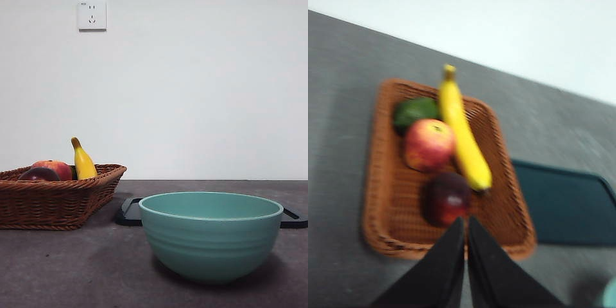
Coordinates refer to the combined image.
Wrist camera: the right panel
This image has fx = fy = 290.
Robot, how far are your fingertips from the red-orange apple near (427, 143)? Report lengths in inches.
10.1 in
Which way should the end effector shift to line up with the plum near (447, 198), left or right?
left
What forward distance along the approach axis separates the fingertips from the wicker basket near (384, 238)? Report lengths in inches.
4.8 in
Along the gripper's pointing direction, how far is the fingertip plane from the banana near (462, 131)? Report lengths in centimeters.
32.0 cm
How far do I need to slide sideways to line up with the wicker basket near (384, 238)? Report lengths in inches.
left 3.0 in
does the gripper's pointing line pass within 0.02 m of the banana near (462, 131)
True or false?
false
